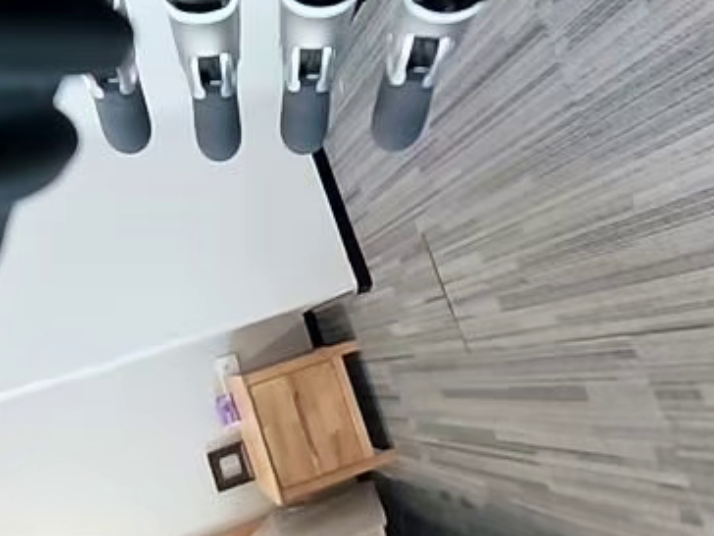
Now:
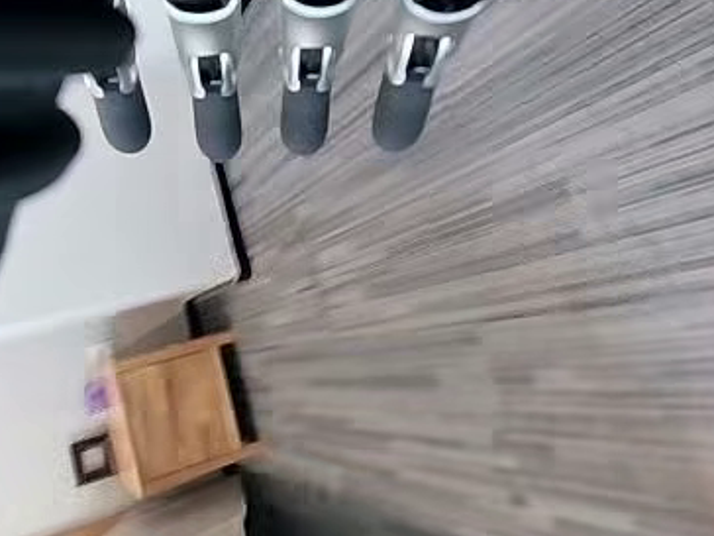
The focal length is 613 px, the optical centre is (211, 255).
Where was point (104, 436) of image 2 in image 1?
[239, 445]
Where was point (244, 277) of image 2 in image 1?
[364, 289]
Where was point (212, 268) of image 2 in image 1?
[333, 280]
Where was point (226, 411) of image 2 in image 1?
[356, 419]
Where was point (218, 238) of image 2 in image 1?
[336, 251]
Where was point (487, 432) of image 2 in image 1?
[650, 448]
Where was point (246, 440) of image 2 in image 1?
[379, 448]
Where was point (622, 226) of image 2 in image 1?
out of view
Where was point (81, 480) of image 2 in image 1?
[221, 486]
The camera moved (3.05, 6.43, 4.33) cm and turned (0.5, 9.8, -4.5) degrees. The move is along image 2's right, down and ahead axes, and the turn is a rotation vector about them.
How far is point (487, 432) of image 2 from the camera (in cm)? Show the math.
In image 1: (650, 448)
Lens distortion: small
With the camera's turn undone = (650, 448) rotated by (-0.5, -9.8, 4.5) degrees = (494, 462)
Parallax in y = 462 - 432 = 30 px
Pixels from centre = 462 - 255 = 207 px
Depth = (focal length · move down - pixels from centre · move ahead) / parallax = (613 · 6.43 - 207 · 4.33) / 30 = (3941.59 - 896.31) / 30 = 3045.28 / 30 = 101.5 cm
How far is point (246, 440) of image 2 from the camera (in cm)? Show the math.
In image 1: (379, 448)
Lens distortion: small
With the camera's turn undone = (379, 448) rotated by (-0.5, -9.8, 4.5) degrees = (255, 456)
Parallax in y = 456 - 440 = 16 px
Pixels from centre = 456 - 255 = 201 px
Depth = (focal length · move down - pixels from centre · move ahead) / parallax = (613 · 6.43 - 201 · 4.33) / 16 = (3941.59 - 870.33) / 16 = 3071.26 / 16 = 192.0 cm
